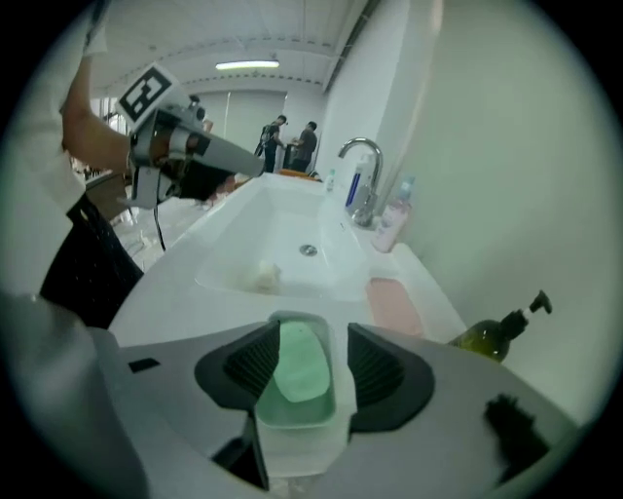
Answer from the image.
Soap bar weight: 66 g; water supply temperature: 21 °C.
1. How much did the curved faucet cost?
I can't tell the faucet's price from a photo.
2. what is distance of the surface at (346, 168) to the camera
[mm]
877 millimetres
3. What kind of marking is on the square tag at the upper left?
It has a blocky black-and-white pattern, like a printed coded marker.
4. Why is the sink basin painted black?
The sink basin isn't black; it's white.
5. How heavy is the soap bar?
66 g
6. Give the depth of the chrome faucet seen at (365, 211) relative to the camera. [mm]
436 millimetres
